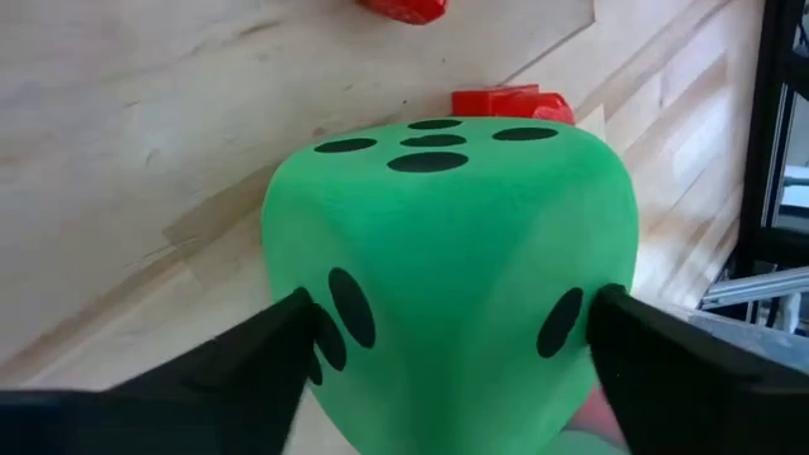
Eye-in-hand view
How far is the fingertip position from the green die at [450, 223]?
0.048 m
